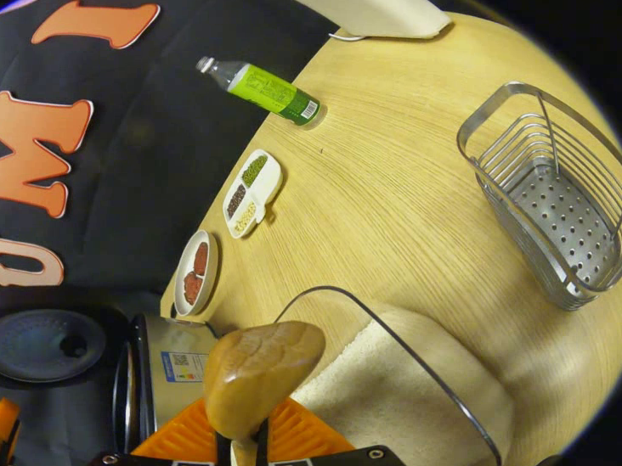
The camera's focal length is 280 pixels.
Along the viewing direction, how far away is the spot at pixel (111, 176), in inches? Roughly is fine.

20 in

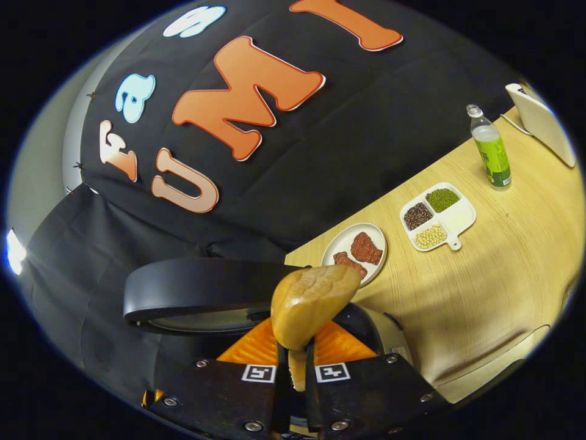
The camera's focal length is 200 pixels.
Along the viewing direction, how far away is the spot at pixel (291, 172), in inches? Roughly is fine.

22 in

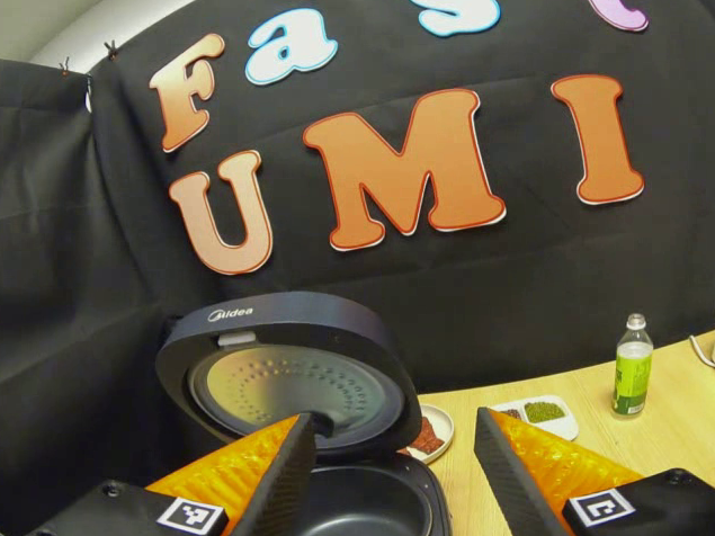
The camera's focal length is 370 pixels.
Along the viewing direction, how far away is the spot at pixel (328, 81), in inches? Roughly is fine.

27 in

